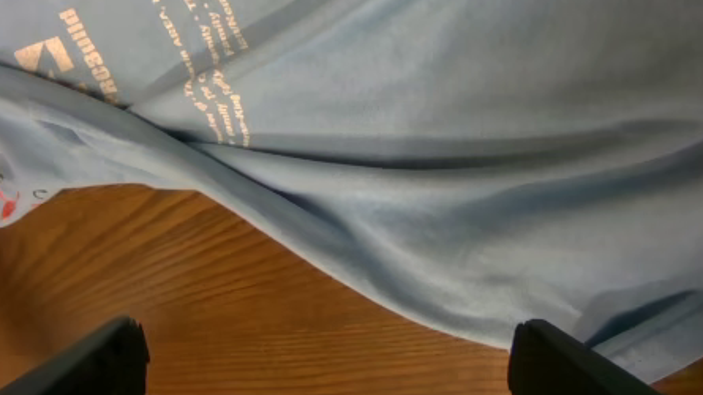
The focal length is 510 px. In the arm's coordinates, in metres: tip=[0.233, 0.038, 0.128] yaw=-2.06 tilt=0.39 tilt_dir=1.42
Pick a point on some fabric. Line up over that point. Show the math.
Fabric: pixel (484, 75)
Spot straight below the gripper: (457, 74)
Gap right in the picture ≈ 0.011 m
Gap up in the picture ≈ 0.001 m
Picture right, in the arm's axes = (cos(yaw), sin(yaw)) = (cos(-2.06), sin(-2.06)) = (-0.470, -0.883)
Picture up, in the arm's axes = (-sin(yaw), cos(yaw)) = (0.883, -0.470)
Move = gap right × picture right + gap up × picture up = 0.011 × (-0.470, -0.883) + 0.001 × (0.883, -0.470) = (-0.004, -0.010) m
New position = tip + move = (0.233, 0.038) + (-0.004, -0.010) = (0.229, 0.028) m
Distance to move = √((-0.004)² + (-0.010)²) = 0.011 m
Already lined up (within 0.02 m)? 0.011 < 0.02, so yes
